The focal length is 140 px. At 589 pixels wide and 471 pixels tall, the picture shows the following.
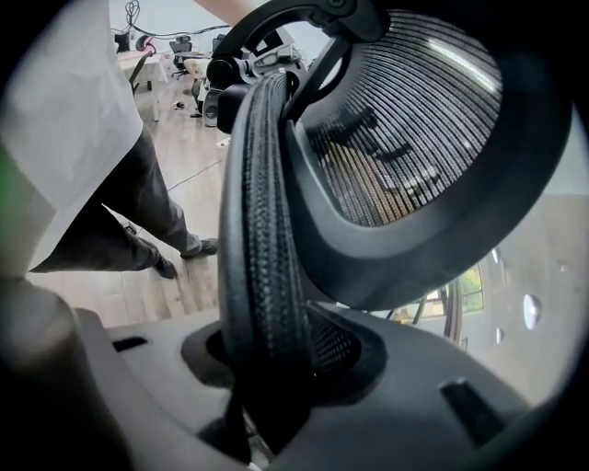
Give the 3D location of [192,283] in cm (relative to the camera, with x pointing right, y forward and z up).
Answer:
(-66.0, 81.6, -34.1)

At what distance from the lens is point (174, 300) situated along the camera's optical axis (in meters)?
0.716

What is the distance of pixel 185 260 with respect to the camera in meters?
0.844

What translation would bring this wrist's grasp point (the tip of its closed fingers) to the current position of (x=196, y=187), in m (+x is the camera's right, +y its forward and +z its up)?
(-0.805, 0.953, 0.470)

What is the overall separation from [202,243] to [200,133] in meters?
1.396

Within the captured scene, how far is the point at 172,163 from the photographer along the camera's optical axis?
1009 mm

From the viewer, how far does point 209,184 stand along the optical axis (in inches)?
44.37

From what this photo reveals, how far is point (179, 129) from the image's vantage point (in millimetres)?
1150

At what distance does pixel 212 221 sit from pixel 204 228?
0.085 m

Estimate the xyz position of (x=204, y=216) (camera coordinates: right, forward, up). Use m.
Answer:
(-0.676, 1.017, 0.143)

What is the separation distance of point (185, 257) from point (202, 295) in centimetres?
30.0

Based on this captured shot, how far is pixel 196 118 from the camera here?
52.19 inches

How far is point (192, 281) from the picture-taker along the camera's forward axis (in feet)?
2.690

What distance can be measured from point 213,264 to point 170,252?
0.324 metres

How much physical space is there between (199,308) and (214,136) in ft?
5.886

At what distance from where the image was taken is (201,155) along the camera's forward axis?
3.880 feet

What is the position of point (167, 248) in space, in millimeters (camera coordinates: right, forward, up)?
(-862, 805, -103)

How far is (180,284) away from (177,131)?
170.1cm

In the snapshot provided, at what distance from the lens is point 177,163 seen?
3.388 feet

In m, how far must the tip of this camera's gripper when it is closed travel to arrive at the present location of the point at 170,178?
1.454
